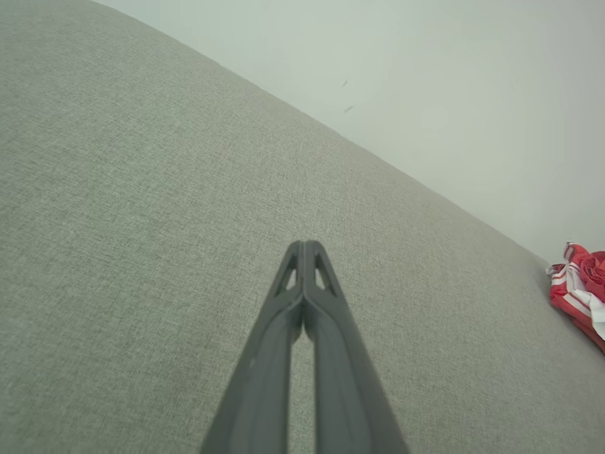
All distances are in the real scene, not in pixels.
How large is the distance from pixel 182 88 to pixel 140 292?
0.231 m

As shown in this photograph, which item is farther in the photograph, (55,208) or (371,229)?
(371,229)

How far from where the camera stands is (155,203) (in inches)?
7.95

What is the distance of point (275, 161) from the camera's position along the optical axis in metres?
0.300

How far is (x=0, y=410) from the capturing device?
113 millimetres

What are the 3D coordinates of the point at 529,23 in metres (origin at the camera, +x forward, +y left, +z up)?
(0.490, -0.369, 0.332)

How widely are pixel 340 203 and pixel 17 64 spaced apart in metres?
0.287

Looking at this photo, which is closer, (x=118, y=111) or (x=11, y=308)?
(x=11, y=308)

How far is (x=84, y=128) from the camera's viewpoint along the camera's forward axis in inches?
8.38

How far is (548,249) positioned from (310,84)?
729 mm

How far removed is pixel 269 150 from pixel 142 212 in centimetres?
15.0

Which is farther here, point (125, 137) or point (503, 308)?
point (503, 308)

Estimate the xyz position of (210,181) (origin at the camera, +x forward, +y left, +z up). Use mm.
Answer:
(239, 71, 35)

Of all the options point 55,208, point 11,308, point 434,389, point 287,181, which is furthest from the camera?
point 287,181

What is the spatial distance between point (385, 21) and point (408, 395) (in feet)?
1.770

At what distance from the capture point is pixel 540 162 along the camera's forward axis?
2.084 feet

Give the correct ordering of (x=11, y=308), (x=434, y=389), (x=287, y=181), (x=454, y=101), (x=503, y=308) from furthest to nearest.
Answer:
(x=454, y=101), (x=503, y=308), (x=287, y=181), (x=434, y=389), (x=11, y=308)

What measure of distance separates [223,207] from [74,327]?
4.68 inches

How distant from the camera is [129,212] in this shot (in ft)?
0.621

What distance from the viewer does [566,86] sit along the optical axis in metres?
0.544

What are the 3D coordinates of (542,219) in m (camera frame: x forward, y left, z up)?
(0.719, -0.576, 0.018)

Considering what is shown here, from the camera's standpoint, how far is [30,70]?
226mm

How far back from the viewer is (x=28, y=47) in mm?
242
